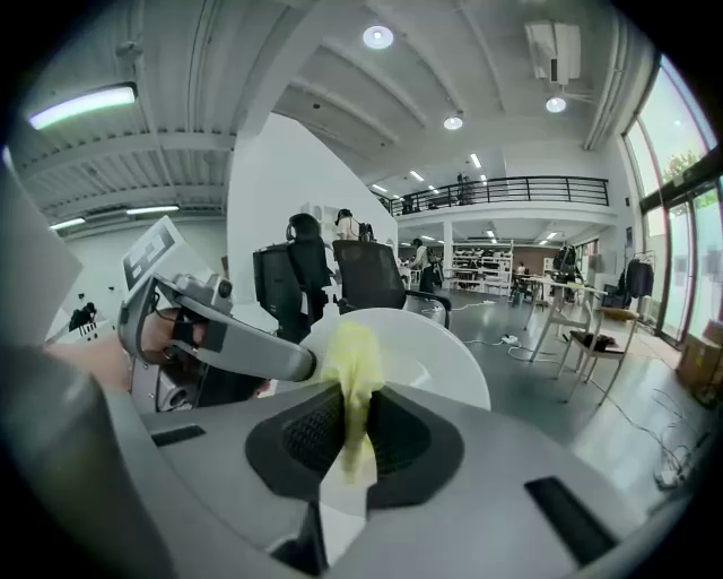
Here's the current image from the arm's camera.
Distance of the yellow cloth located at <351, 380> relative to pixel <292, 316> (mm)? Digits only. 1451
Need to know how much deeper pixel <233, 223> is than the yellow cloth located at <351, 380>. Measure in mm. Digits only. 1327
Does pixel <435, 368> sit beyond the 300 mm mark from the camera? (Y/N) N.
